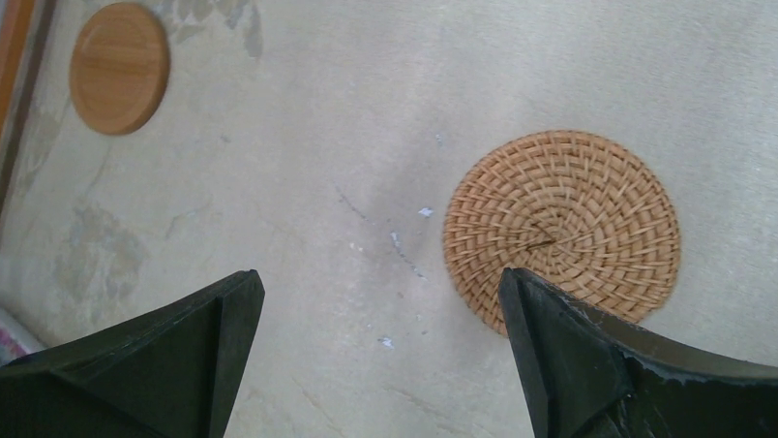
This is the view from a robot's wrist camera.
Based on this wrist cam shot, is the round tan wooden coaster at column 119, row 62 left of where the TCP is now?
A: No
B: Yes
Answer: B: Yes
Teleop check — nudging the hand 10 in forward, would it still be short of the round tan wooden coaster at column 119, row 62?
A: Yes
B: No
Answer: B: No
